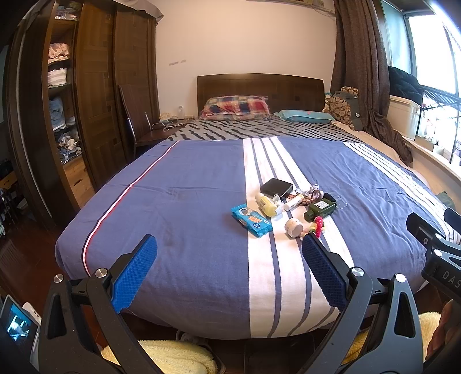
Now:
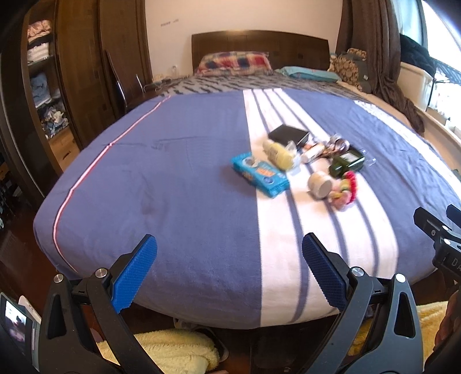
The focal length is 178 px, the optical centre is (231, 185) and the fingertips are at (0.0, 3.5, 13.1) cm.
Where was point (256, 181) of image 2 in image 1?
[248, 226]
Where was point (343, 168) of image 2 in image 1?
[315, 214]
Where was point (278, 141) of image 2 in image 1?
[267, 194]
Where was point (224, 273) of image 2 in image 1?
[224, 285]
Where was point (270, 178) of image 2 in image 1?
[257, 224]
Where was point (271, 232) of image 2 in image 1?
[256, 260]
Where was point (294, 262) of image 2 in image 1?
[271, 279]
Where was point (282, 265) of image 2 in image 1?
[262, 281]
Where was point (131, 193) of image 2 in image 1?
[154, 229]
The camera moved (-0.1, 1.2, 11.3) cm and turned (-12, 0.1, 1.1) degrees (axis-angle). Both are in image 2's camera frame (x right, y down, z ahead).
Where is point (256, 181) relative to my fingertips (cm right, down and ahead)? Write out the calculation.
Same point in image 1: (248, 226)
Lens distortion: small
Corrected for the turn = (248, 226) rotated by (12, -0.1, -1.1) degrees = (248, 188)
Parallax in x = 248 - 256 = -8 px, too small to triangulate
Estimated depth: about 25.7 cm
Right of the camera = (x - centre x) * depth / focal length = (256 - 231) * 25.7 / 178 = 3.6 cm
Down from the camera = (y - centre y) * depth / focal length = (181 - 185) * 25.7 / 178 = -0.6 cm
From the fingertips = (right, down, depth) - fingertips = (3.6, -0.6, 25.7) - (0.0, 3.5, 13.1) = (3.6, -4.1, 12.6) cm
Between the fingers? no
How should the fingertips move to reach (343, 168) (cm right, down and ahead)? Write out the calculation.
Same point in image 1: (315, 214)
Lens distortion: too large to triangulate
Estimated depth: about 26.0 cm
Right of the camera: about 19.2 cm
Down from the camera: about -2.9 cm
From the fingertips = (right, down, depth) - fingertips = (19.2, -2.9, 26.0) - (0.0, 3.5, 13.1) = (19.2, -6.4, 12.9) cm
Between the fingers? no
